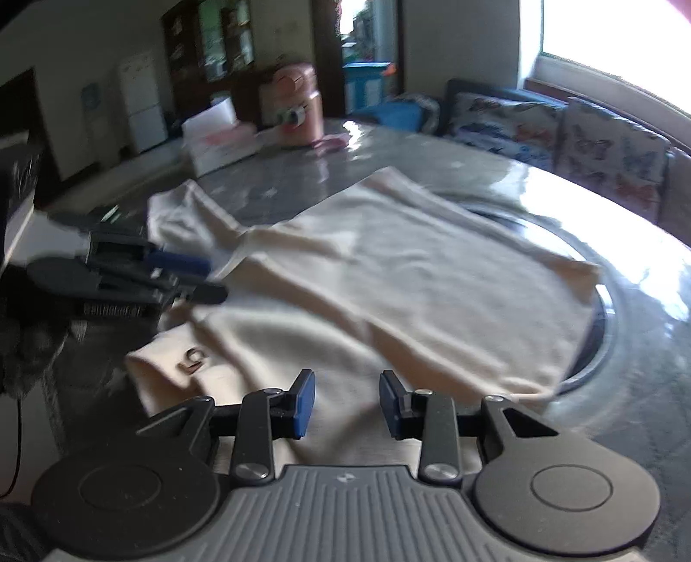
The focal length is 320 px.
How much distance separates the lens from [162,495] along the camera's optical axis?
0.04 meters

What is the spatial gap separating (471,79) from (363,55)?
93.57 inches

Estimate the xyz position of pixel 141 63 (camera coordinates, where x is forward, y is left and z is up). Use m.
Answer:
(2.942, 2.722, 2.977)

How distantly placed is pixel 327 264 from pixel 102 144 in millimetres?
4958

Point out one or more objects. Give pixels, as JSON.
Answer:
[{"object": "glass turntable", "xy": [606, 303]}]

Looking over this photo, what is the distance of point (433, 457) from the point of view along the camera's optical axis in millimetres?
59

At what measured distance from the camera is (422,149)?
525mm

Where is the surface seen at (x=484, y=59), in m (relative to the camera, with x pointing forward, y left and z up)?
(1.499, -0.834, 1.366)

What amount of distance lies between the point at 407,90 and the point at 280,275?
221.0 cm

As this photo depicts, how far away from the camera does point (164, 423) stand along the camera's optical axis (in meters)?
0.07

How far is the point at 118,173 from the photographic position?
320.2 cm

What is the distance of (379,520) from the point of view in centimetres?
4.2

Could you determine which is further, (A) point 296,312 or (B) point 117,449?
(A) point 296,312

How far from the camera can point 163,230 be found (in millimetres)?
342

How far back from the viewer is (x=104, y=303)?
137 mm

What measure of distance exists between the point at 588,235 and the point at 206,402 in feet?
1.40

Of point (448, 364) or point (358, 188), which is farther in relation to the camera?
point (358, 188)

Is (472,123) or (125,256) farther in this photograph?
(472,123)
